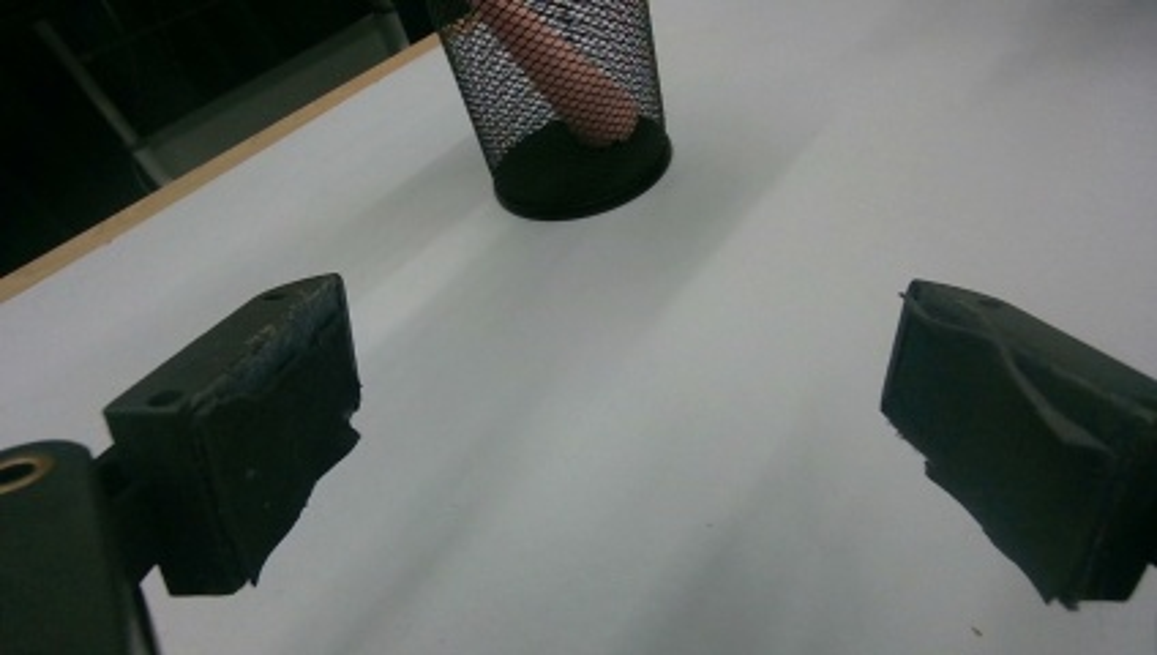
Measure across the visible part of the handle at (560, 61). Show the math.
True size ≈ 2.1 cm
Endpoints: (532, 84), (577, 48)
Size in the image = √((577 − 532)² + (84 − 48)²) = 58 px
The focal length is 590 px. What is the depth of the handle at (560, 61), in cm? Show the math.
Depth = focal length × true size / size in the image = 590 × 2.1 / 58 = 21.4 cm
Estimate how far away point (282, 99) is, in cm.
162.9
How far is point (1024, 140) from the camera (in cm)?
22.0
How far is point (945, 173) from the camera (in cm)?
21.7
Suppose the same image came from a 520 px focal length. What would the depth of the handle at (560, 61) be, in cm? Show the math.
Depth = focal length × true size / size in the image = 520 × 2.1 / 58 = 18.8 cm
